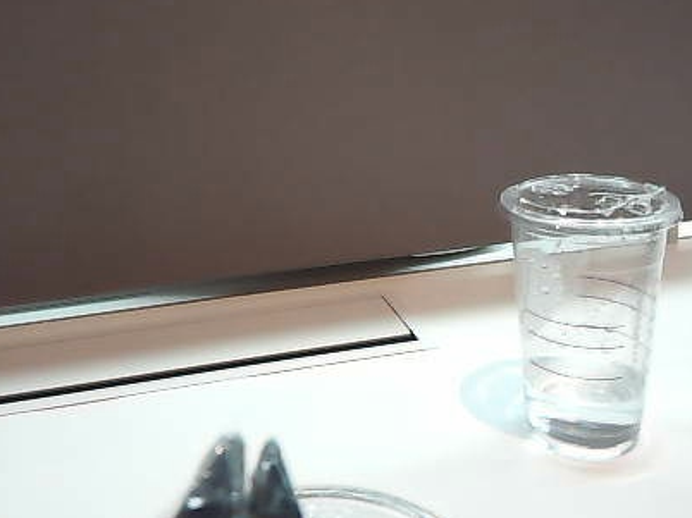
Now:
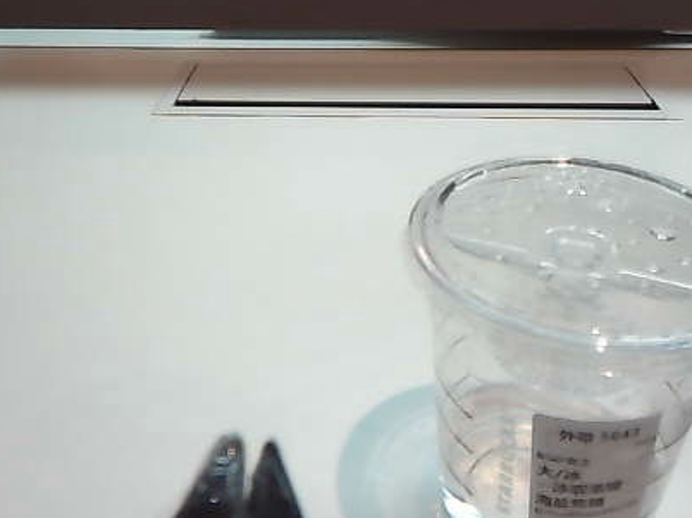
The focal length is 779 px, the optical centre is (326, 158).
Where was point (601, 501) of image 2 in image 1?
out of view
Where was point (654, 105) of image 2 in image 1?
[413, 336]
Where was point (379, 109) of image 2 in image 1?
[138, 384]
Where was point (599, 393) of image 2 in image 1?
out of view
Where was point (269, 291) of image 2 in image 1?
out of view
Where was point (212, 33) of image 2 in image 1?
out of view
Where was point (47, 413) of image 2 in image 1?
out of view
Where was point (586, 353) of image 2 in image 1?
out of view
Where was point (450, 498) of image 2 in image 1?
out of view
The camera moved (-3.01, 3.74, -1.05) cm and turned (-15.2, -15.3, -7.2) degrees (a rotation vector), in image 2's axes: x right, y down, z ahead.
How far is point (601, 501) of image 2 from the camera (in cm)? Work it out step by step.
Same point in image 1: out of view, so can't triangulate
Depth by eye ≈ 21.5 cm
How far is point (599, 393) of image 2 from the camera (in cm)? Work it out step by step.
Same point in image 1: out of view, so can't triangulate
Depth by eye ≈ 19.5 cm
